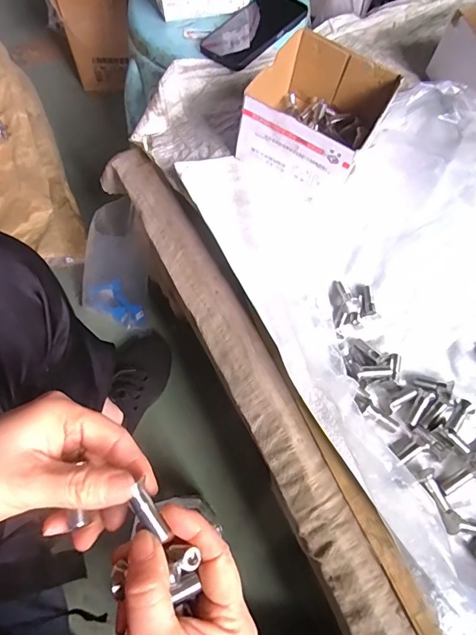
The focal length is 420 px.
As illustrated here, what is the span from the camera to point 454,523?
35.5 centimetres

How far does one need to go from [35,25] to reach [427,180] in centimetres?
115.9

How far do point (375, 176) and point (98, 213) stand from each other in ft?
1.284

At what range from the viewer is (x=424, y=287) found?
0.438 metres

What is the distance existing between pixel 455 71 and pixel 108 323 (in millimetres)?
621

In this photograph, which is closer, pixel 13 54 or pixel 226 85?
pixel 226 85

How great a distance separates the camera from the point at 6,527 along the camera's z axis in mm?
405

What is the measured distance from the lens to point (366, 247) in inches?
17.80

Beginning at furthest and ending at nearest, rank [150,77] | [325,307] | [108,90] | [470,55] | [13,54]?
1. [13,54]
2. [108,90]
3. [150,77]
4. [470,55]
5. [325,307]

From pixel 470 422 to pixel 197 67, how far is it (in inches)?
21.49

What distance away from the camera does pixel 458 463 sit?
0.377 m

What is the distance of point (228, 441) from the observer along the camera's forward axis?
704 millimetres

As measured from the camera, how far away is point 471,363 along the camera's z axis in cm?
41.3

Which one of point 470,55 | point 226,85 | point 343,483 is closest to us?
point 343,483

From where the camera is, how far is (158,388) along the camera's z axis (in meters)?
0.717

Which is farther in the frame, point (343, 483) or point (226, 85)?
point (226, 85)

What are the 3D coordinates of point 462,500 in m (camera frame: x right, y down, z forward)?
(0.197, 0.161, 0.370)

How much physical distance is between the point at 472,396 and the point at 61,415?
36.2 centimetres

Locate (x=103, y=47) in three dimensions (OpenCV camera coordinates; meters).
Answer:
(-0.297, -0.594, 0.927)

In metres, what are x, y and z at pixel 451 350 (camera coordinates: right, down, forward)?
(0.213, 0.033, 0.419)

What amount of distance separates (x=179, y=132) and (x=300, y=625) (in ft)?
2.172

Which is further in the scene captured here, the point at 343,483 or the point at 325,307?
the point at 325,307

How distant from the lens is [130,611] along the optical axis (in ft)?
0.652
